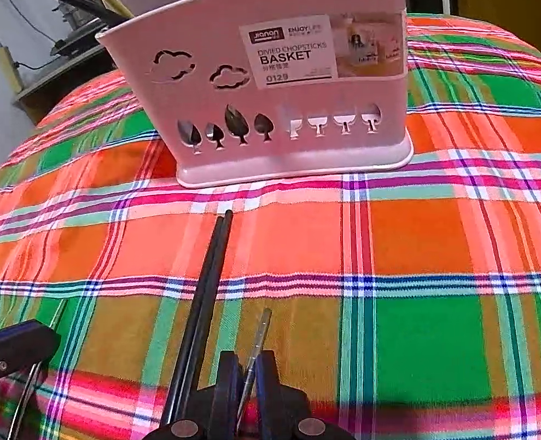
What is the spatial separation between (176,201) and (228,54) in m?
0.09

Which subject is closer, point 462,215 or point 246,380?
point 246,380

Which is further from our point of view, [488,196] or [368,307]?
[488,196]

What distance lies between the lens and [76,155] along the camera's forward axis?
278 millimetres

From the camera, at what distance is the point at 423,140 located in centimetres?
18.6

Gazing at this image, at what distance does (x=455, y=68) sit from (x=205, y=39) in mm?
206

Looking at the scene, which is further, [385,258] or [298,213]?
[298,213]

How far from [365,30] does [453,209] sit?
0.09 meters

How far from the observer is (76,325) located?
0.15 metres

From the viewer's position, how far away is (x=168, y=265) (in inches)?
6.44

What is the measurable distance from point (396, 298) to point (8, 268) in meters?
0.26

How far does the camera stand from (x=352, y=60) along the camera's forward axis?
138mm

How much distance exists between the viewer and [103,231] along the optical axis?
195 millimetres

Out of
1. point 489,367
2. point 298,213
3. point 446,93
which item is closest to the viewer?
point 489,367

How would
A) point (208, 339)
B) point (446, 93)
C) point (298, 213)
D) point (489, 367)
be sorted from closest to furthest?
1. point (489, 367)
2. point (208, 339)
3. point (298, 213)
4. point (446, 93)

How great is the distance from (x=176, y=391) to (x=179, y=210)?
0.10 m

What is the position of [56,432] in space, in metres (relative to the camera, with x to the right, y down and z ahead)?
(-0.102, 0.098, 0.113)

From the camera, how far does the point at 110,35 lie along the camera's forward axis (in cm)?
13.0

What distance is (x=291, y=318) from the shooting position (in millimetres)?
130

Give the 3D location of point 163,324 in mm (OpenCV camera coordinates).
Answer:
(-48, 46, 141)

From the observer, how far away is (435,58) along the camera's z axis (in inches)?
9.42

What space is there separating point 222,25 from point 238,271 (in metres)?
0.11

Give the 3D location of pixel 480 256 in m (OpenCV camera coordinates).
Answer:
(0.093, 0.012, 0.127)
